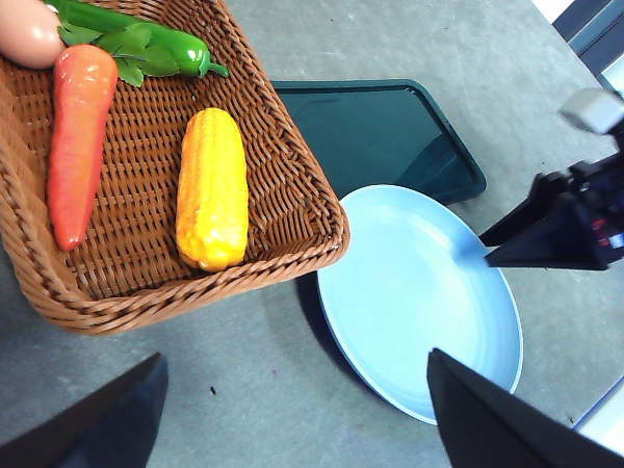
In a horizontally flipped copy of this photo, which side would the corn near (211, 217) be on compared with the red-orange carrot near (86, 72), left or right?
left
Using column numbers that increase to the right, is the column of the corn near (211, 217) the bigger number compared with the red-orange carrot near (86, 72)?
yes
